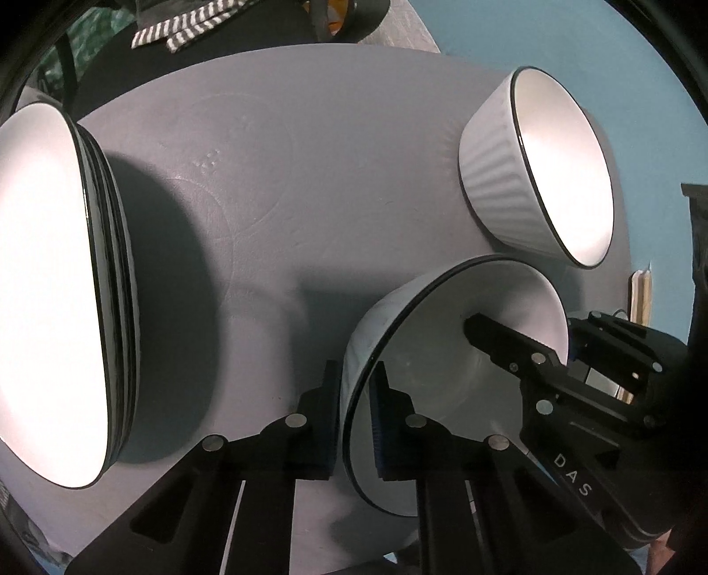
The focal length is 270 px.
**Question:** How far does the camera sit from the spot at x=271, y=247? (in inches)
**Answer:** Estimated at 4.7 in.

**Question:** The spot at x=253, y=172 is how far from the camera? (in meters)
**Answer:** Close to 0.113 m.

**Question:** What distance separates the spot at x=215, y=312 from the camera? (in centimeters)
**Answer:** The camera is 11.6 cm from the spot at x=215, y=312.

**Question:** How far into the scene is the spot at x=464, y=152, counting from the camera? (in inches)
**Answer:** About 4.9 in.

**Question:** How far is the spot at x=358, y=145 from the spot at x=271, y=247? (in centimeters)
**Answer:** Around 6.9 cm, point to point.

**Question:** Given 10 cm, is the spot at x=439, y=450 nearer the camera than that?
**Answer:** Yes.

